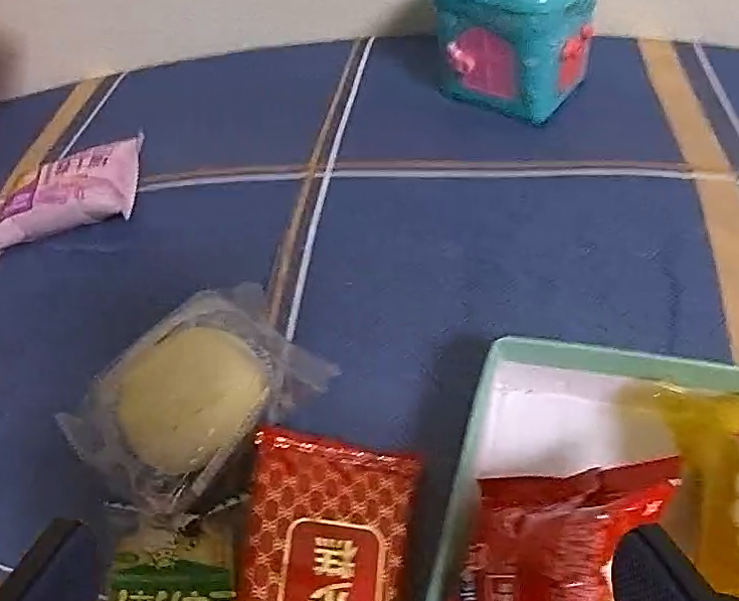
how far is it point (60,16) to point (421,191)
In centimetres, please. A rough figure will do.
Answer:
approx 35 cm
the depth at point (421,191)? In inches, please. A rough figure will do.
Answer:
Point (421,191) sits about 12 in away.
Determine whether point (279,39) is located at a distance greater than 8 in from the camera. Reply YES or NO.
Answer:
YES
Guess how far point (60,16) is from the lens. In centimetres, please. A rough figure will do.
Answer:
Somewhere near 43 cm.
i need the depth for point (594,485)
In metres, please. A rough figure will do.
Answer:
I'd estimate 0.18 m.
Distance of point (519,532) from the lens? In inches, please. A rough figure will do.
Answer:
7 in or so.
